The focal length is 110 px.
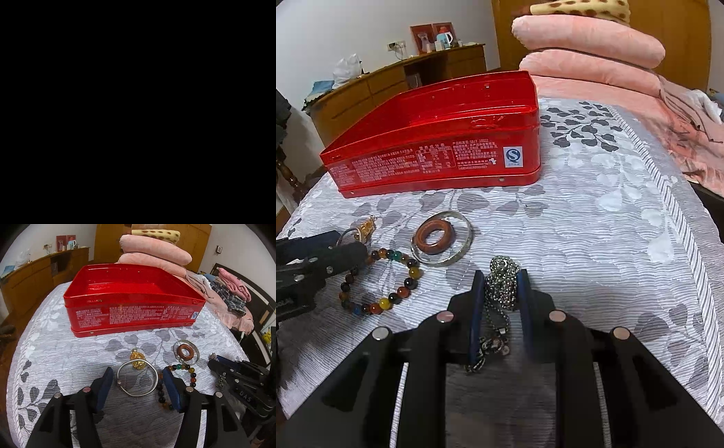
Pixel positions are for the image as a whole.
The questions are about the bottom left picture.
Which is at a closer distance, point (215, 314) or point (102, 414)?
point (102, 414)

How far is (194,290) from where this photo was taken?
19.5cm

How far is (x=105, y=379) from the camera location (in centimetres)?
8.4

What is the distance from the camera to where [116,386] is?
11.1 centimetres

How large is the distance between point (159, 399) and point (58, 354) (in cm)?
14.5

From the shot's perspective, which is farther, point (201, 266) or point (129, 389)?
point (201, 266)

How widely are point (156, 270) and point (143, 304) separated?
256 millimetres

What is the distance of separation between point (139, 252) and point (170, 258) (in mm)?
279

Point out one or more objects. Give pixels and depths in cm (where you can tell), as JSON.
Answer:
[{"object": "open red tin", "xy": [132, 313], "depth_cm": 14.4}, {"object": "brown ring", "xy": [186, 352]}, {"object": "silver bangle", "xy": [139, 395]}, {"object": "grey leaf-patterned bedspread", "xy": [51, 358], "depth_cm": 11.2}, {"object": "multicoloured bead bracelet", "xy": [183, 367]}, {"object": "clear bangle", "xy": [197, 357]}]

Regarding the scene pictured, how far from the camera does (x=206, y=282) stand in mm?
817

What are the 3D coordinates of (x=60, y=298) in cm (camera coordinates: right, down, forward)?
(-20.6, -11.3, 20.8)

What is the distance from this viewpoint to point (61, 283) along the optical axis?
125.3 centimetres

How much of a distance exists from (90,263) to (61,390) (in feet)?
12.52

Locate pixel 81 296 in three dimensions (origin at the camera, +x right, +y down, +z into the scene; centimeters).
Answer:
(-6.4, -5.0, 9.9)

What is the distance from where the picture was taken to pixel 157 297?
0.436 ft

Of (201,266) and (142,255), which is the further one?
(201,266)

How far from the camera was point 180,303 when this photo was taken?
0.15 meters

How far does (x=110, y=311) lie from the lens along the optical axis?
129 millimetres
